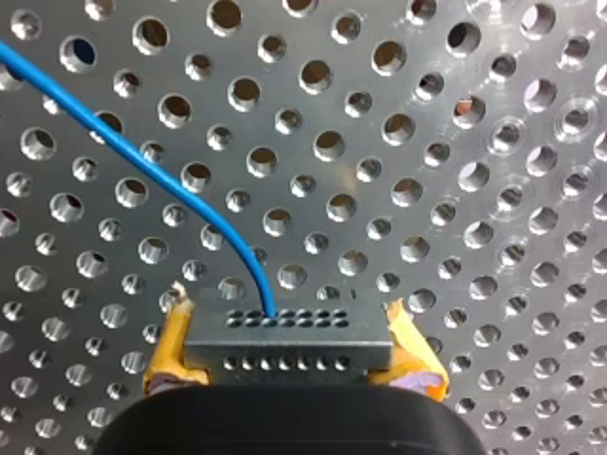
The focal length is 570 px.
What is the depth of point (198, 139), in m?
0.163
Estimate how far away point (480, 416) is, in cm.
21.6
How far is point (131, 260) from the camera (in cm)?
18.0
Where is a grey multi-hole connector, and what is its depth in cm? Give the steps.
Pixel: (319, 345)
Edge pixels: (186, 342), (391, 342)
Size in the image = 391 - 186 = 205 px
True size ≈ 4.1 cm
Distance = focal length × true size / size in the image = 570 × 4.1 / 205 = 11.4 cm
